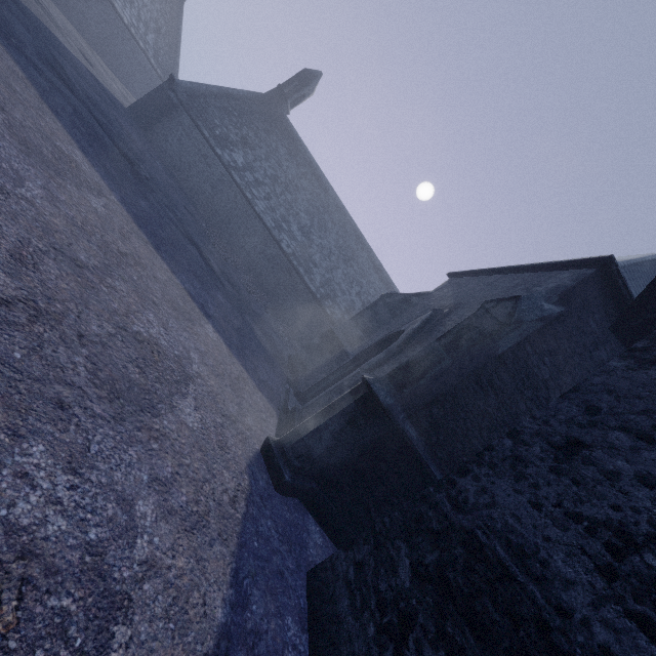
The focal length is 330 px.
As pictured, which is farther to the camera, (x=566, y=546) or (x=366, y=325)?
(x=366, y=325)

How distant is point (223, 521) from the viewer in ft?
12.7

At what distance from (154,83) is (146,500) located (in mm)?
36590

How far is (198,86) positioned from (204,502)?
79.1 ft

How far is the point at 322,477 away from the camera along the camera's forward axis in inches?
251

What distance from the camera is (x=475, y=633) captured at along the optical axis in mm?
2961

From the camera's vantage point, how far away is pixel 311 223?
22891 mm

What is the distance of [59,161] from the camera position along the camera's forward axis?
6.03 metres

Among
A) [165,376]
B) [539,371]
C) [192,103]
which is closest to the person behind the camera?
[165,376]

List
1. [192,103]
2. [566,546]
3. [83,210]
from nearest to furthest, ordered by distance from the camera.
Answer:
[566,546] → [83,210] → [192,103]

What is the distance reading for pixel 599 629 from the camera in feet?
8.23

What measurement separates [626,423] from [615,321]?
3.70m

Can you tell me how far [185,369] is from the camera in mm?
5363

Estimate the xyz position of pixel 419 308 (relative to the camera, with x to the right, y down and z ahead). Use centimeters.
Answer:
(336, -73, 1202)

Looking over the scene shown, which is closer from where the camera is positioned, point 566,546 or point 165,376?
point 566,546

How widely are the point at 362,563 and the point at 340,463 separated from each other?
207 centimetres

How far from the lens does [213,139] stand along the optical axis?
19.5m

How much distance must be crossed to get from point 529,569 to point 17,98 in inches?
414

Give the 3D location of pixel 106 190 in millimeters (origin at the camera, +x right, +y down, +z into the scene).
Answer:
(-4937, -3067, 7297)

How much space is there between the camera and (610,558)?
112 inches

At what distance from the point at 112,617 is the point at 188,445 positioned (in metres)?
2.03

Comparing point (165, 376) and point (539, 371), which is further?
point (539, 371)

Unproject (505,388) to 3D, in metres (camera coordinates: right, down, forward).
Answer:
(3.68, 1.26, 6.79)
